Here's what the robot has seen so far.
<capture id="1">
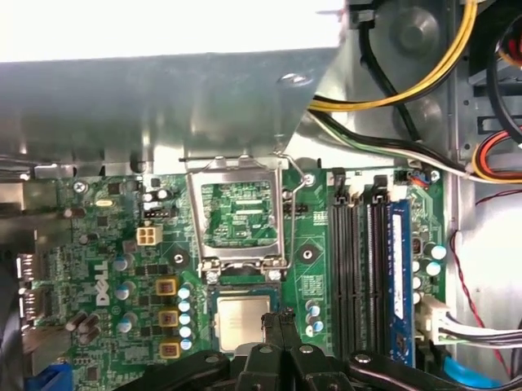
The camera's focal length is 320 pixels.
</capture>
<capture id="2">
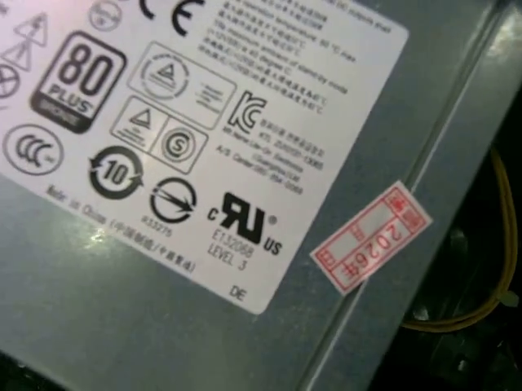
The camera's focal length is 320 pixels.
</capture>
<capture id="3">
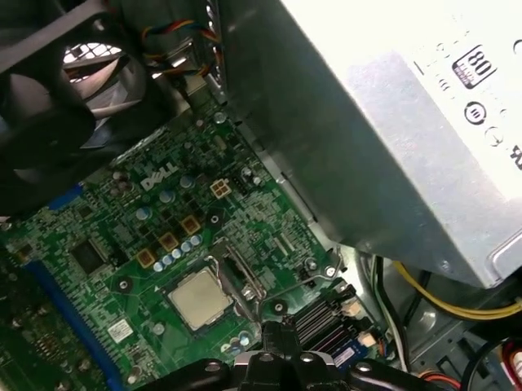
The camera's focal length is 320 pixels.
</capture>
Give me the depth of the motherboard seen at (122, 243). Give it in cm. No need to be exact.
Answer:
22 cm
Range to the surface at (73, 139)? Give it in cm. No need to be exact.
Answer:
13 cm
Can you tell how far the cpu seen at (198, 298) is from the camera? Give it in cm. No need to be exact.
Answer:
21 cm
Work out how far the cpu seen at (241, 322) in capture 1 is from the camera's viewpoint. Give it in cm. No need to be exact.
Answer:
18 cm
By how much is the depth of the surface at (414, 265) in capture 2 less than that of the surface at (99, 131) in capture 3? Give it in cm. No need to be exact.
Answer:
12 cm
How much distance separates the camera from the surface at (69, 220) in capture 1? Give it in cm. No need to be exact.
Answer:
19 cm
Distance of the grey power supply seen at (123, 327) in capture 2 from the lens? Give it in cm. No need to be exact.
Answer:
4 cm
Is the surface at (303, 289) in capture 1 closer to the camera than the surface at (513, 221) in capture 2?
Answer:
no
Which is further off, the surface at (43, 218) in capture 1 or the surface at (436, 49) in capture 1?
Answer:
the surface at (436, 49) in capture 1
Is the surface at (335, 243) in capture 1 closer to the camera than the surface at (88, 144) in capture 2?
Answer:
no
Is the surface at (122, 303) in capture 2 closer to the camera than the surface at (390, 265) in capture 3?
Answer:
yes
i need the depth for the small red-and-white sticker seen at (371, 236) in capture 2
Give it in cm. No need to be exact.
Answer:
4 cm
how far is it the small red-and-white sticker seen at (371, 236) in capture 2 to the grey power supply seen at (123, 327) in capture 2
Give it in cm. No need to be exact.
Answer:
3 cm
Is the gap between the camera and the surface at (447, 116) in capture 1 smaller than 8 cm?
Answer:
no
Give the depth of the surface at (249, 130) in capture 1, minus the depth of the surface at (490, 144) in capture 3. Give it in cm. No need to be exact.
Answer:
2 cm
